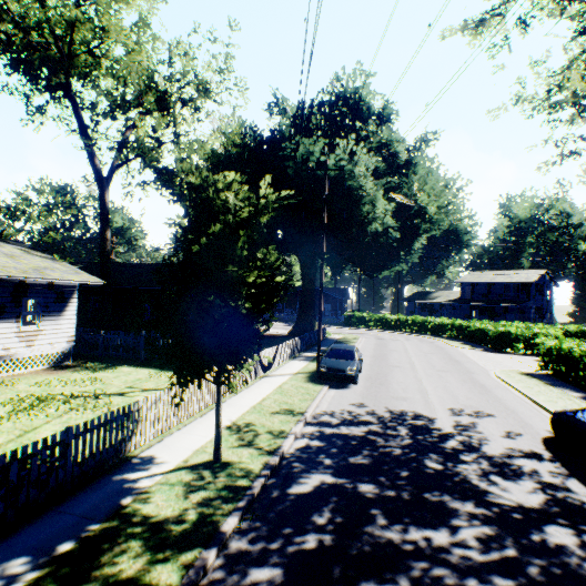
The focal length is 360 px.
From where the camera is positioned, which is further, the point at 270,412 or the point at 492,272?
the point at 492,272

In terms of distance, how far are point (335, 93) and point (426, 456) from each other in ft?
121

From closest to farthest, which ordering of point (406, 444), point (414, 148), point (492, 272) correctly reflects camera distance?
point (406, 444), point (414, 148), point (492, 272)

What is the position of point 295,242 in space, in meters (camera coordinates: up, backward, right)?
(5.02, -34.91, 0.19)

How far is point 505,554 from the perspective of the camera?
6.21 meters

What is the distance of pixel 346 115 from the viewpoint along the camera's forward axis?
1474 inches

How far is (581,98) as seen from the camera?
56.9 ft

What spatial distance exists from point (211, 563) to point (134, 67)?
2246cm

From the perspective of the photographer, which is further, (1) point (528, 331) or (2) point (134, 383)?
(1) point (528, 331)

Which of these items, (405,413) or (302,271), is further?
(302,271)

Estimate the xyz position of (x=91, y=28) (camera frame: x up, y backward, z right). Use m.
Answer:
(15.33, -19.53, -11.68)

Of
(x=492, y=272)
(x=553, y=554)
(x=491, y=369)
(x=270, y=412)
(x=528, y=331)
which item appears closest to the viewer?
(x=553, y=554)

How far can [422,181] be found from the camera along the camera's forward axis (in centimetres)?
3412

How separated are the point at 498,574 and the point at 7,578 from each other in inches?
281

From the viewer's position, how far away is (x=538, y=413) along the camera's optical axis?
14.7 metres

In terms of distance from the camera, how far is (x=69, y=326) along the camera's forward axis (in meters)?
18.6

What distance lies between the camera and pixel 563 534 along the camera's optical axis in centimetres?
689

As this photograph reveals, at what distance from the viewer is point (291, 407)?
1310 cm

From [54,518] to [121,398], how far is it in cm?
760

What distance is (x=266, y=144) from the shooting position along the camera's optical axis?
3808 cm

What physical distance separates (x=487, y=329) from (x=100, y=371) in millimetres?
33980

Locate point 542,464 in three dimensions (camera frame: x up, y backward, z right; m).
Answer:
(-4.51, -9.88, 6.54)

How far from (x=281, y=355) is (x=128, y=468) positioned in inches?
562
